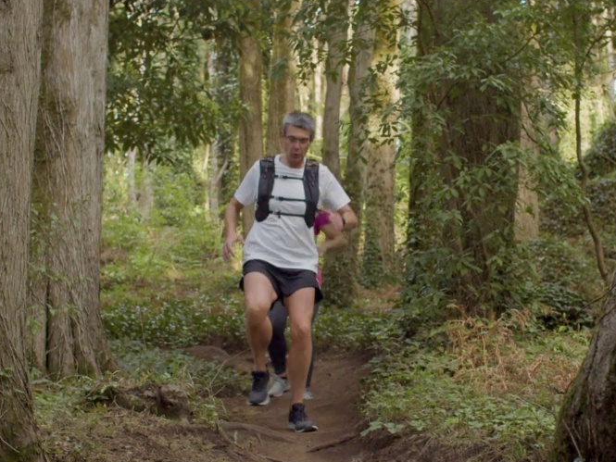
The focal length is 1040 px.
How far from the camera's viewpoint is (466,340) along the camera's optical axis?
33.1 feet

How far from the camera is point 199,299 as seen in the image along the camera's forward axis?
56.4 feet

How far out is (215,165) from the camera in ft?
110

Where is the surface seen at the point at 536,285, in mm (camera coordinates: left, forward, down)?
(-2614, 11807, 624)

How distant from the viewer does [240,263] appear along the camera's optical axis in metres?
25.6

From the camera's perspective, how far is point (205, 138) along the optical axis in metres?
16.0

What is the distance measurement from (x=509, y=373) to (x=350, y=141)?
414 cm

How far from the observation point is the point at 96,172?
9.68 metres

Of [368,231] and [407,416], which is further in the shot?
[368,231]

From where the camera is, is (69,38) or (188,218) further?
(188,218)

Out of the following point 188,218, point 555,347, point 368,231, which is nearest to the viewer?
point 555,347

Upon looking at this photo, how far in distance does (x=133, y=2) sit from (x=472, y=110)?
6.52 metres

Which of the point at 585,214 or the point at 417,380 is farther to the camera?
the point at 585,214

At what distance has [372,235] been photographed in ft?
63.7

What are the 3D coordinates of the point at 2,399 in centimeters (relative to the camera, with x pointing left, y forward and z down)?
(161, 554, 89)

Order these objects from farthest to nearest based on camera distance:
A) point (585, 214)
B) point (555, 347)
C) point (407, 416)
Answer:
point (585, 214) > point (555, 347) > point (407, 416)

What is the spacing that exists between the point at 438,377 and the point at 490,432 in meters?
2.10

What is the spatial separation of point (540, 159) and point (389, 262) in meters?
9.35

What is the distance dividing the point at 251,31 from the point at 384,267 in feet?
17.3

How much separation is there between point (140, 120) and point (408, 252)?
5.73 meters

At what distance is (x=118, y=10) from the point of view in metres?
15.7

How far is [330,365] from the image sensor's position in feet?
40.1

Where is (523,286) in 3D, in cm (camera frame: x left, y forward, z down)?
(-229, 1099, 59)
